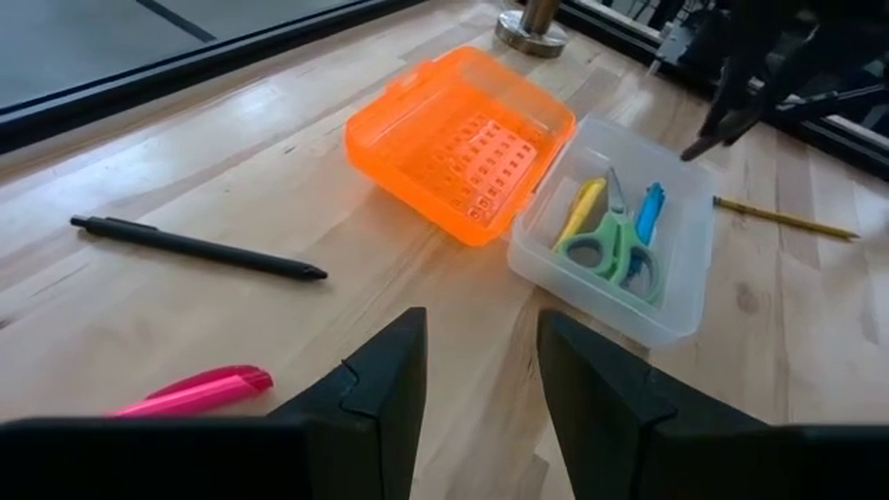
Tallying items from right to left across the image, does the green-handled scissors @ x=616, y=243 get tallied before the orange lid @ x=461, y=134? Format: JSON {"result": "yes"}
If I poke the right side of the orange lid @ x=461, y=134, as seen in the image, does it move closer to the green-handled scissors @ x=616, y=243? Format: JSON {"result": "no"}
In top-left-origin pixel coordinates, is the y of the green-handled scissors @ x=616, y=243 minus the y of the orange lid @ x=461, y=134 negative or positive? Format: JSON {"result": "positive"}
